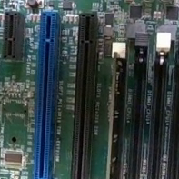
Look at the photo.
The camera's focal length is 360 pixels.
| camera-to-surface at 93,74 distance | 186 mm |
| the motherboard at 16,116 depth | 200 mm |
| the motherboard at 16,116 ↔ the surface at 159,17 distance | 94 mm |
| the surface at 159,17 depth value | 188 mm |
